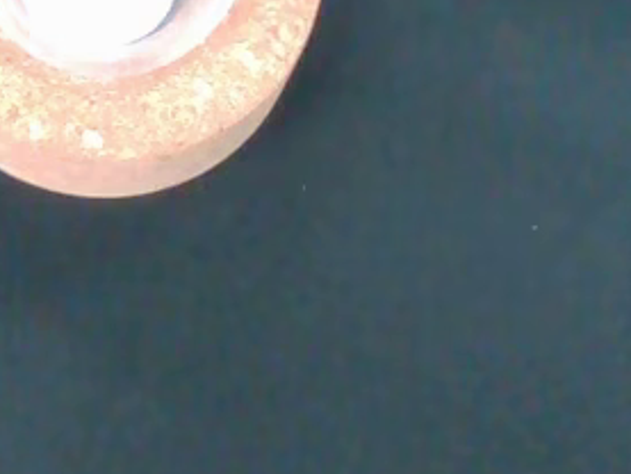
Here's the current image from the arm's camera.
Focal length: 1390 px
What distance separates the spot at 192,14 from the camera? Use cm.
24.5 cm.
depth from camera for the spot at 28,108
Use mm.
237 mm.
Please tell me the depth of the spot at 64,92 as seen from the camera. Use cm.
23.9 cm.
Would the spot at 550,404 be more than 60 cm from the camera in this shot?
No.
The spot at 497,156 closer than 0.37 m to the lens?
Yes.
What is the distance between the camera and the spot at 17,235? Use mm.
260 mm.
